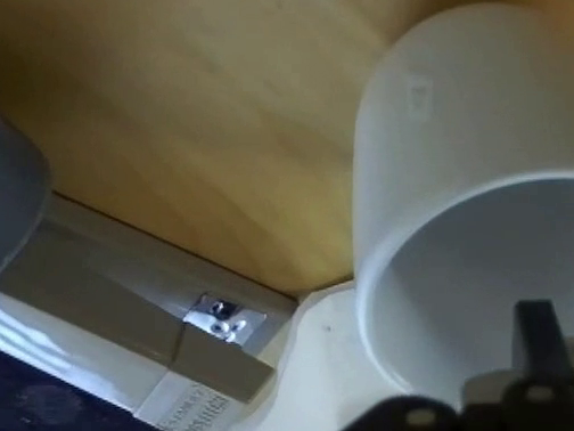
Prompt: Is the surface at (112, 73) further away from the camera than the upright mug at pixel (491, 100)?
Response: Yes

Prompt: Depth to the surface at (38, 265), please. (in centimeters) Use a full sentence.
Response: The surface at (38, 265) lies at roughly 27.2 centimeters from the camera.

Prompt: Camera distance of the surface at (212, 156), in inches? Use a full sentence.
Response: From the lens, the surface at (212, 156) is about 11.2 inches away.

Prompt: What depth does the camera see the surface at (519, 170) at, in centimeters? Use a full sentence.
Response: From the viewpoint of this photo, the surface at (519, 170) is 16.6 centimeters away.

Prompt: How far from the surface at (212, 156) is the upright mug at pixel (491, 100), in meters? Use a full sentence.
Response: From the upright mug at pixel (491, 100) to the surface at (212, 156) it is 0.118 meters.

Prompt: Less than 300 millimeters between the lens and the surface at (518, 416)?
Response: Yes

